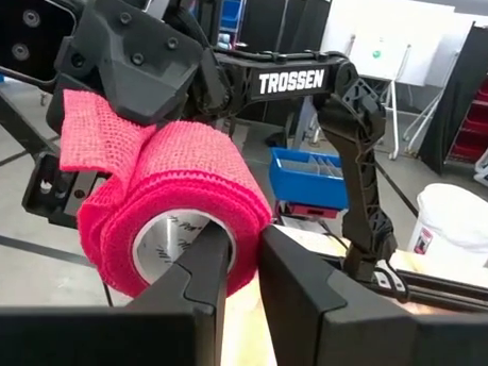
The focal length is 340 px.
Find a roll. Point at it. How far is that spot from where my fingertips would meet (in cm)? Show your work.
Where the fingertips would meet: at (244, 235), depth ≈ 10.9 cm
Roll: at (180, 184), depth ≈ 9.7 cm
Ahead = object depth - fingertip depth = 9.7 - 10.9 = -1.2 cm
Right of the fingertips ≈ -1.9 cm
Down from the fingertips ≈ -1.6 cm
Distance = √(ahead² + right² + down²) = √((-1.2)² + (-1.9)² + (-1.6)²) = 2.8 cm
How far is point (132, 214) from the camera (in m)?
0.099
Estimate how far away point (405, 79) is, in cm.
432.1
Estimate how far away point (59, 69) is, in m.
0.180
